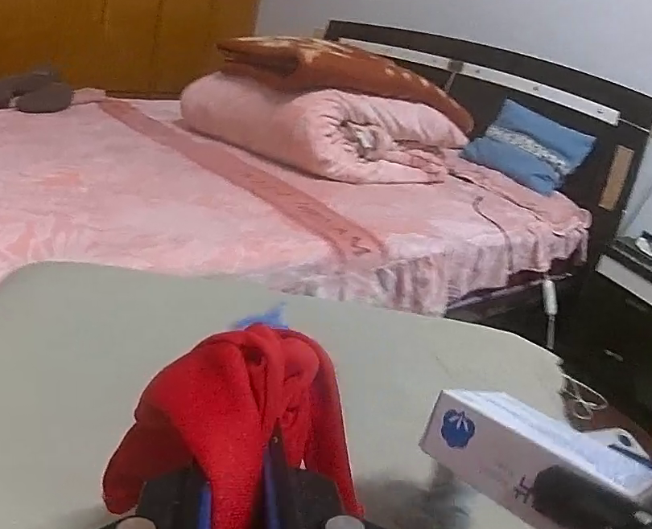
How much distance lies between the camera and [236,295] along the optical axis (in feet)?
1.52

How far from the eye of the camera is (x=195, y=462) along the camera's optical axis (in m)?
0.09

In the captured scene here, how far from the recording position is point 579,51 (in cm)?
174.0

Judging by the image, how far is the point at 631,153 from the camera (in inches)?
63.21

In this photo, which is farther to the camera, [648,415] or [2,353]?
[648,415]

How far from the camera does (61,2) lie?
2.37 meters

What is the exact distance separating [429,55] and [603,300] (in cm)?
143.6

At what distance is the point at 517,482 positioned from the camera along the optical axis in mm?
174

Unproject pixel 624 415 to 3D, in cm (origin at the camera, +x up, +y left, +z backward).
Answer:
(-47.1, -104.1, -140.3)

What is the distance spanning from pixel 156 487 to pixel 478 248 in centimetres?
115.0

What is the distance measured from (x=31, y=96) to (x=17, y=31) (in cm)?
143.2

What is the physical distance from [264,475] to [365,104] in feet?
3.97

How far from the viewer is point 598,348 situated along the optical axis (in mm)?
1485

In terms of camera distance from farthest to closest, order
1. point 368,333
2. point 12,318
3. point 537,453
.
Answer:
point 368,333 > point 12,318 > point 537,453

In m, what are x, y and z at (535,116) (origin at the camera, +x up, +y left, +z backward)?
(0.605, -0.868, -1.822)

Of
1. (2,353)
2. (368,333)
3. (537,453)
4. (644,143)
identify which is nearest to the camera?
(537,453)

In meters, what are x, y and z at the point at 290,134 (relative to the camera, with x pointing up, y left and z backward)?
(0.311, 0.079, -1.154)

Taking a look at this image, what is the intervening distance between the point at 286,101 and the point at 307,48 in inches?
5.60

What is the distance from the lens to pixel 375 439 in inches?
13.22

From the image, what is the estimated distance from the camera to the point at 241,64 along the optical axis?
1.28 metres

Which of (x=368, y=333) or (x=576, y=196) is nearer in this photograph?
(x=368, y=333)

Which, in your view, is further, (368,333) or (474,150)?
(474,150)

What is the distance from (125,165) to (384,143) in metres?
0.66
